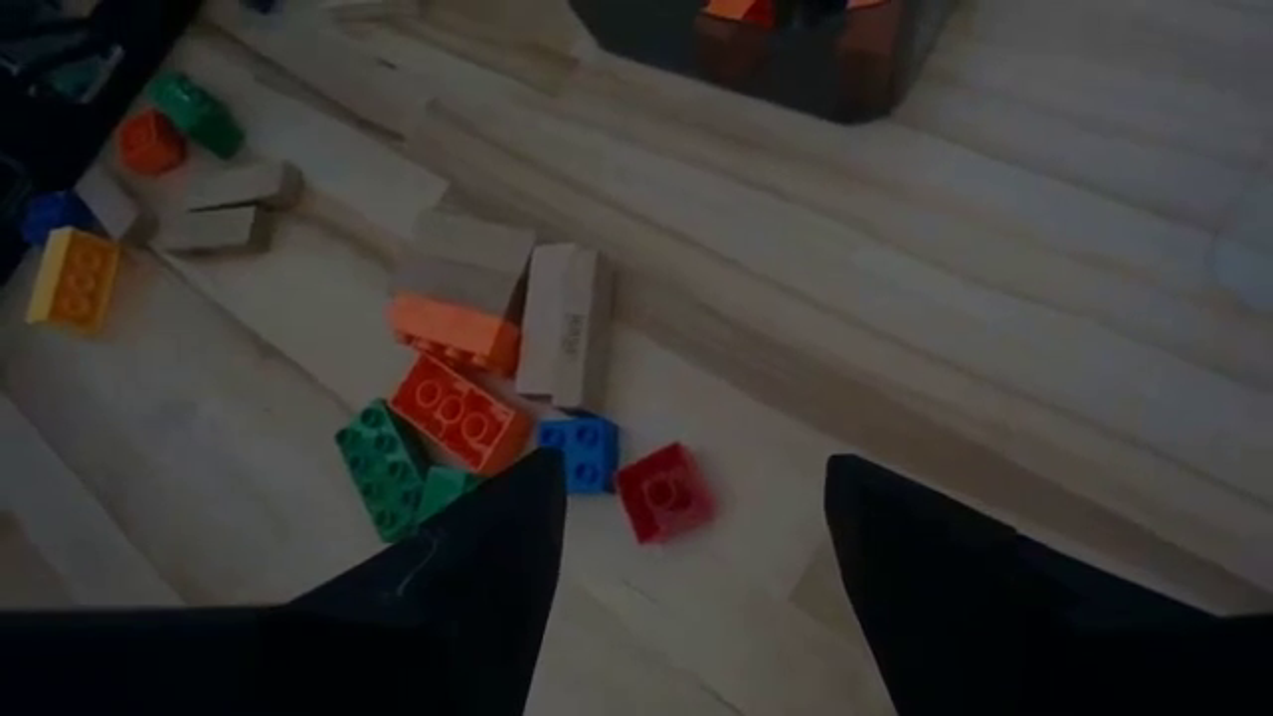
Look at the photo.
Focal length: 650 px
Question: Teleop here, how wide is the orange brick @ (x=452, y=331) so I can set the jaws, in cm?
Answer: 2.5 centimetres.

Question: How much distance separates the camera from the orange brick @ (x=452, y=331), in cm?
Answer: 30.5 centimetres.

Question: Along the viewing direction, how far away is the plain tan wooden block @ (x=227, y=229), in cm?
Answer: 39.4 centimetres.

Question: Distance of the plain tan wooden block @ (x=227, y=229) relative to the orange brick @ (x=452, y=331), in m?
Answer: 0.200 metres.

